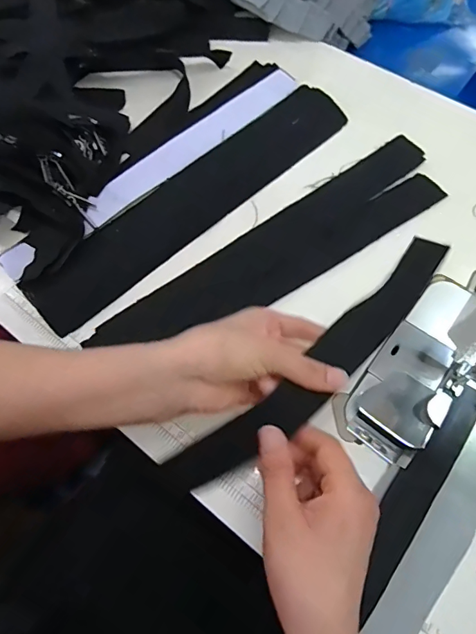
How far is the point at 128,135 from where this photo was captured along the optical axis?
19.84 inches

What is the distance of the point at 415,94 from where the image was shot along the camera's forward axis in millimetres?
519

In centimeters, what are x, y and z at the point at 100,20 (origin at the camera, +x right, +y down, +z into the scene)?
(-17.8, -38.4, 56.4)

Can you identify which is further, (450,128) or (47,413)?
(450,128)

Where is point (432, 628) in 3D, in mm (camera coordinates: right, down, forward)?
(137, 220, 308)

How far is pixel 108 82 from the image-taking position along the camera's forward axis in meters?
0.54

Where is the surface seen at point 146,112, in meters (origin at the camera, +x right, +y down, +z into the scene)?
(-0.108, -0.240, 0.512)

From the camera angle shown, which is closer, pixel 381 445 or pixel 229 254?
pixel 381 445

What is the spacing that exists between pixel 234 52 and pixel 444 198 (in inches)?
12.72

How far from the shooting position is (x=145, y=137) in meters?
0.50

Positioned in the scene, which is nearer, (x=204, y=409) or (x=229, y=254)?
(x=204, y=409)

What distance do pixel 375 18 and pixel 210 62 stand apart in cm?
30.6

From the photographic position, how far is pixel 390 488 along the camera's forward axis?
340 mm

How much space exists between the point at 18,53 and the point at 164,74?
165mm

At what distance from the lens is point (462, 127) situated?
0.50 m

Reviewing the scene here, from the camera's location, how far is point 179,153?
0.49m

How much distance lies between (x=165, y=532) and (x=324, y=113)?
1.693ft

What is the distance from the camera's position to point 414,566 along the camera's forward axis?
31.5cm

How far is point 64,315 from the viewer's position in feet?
1.35

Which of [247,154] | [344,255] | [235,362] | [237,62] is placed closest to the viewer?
[235,362]

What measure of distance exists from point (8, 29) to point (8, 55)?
46mm

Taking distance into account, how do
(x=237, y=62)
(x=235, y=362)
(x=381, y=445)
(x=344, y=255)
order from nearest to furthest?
(x=235, y=362) → (x=381, y=445) → (x=344, y=255) → (x=237, y=62)

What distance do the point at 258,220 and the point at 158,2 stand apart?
0.37 m
